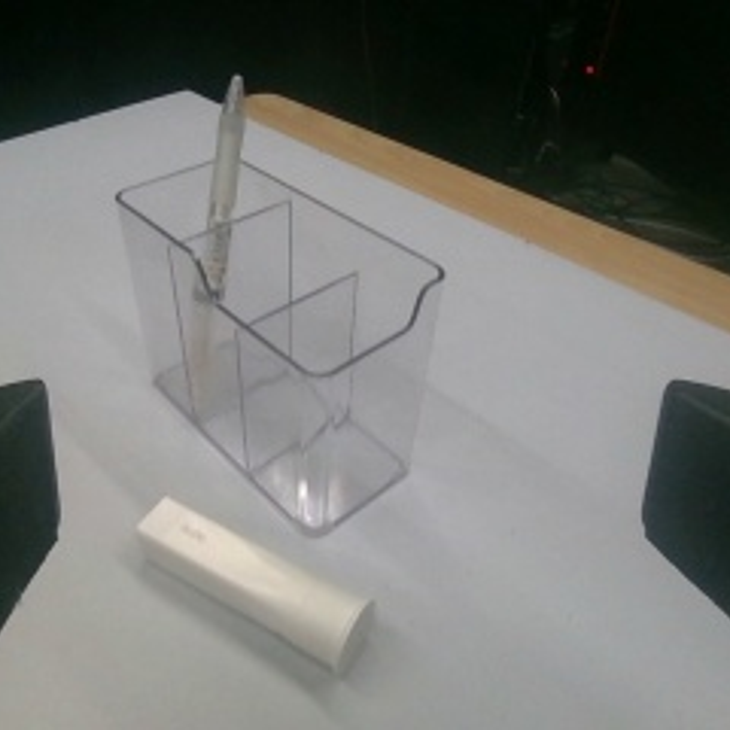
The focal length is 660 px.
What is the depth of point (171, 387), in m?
0.31
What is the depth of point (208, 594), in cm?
23.7
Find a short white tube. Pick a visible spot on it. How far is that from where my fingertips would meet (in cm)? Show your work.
Where the fingertips would meet: at (331, 403), depth: about 11.2 cm
Short white tube: at (317, 615), depth: about 21.2 cm
Forward = object depth - fingertip depth = 21.2 - 11.2 = 10.0 cm
Right of the fingertips: about 0.4 cm
Down from the fingertips: about 7.4 cm
Straight-line distance = sqrt(forward^2 + right^2 + down^2) = sqrt(10.0^2 + 0.4^2 + 7.4^2) = 12.4 cm
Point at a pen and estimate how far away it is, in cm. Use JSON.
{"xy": [220, 220], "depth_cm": 29.1}
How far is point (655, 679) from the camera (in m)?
0.22
